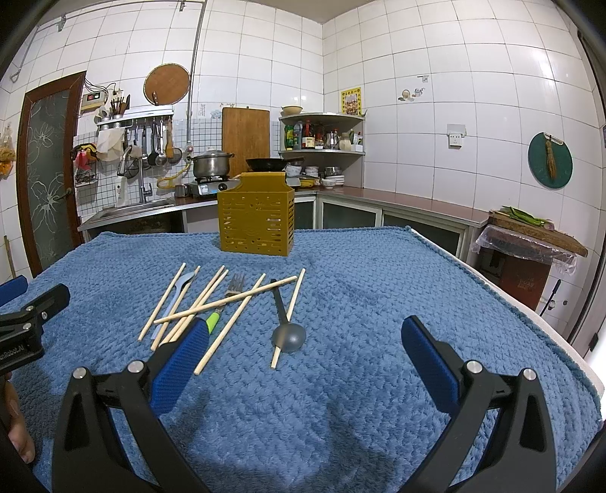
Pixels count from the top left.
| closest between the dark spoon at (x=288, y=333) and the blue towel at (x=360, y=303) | the dark spoon |
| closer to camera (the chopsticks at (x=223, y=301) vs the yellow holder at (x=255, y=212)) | the chopsticks |
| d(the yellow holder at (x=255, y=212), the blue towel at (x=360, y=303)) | 27 centimetres |
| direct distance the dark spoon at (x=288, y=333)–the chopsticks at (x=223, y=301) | 11 centimetres |
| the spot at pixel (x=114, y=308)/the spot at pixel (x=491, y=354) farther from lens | the spot at pixel (x=114, y=308) |
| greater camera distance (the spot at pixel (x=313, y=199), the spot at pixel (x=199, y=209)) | the spot at pixel (x=313, y=199) |
